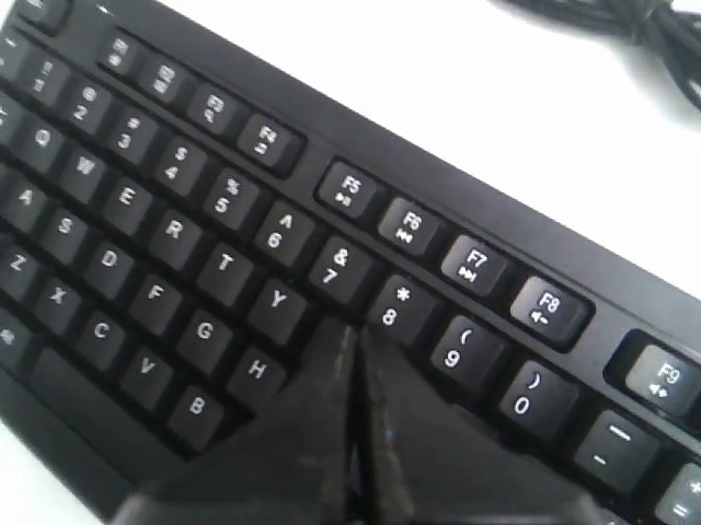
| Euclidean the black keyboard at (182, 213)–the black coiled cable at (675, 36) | 142 millimeters |
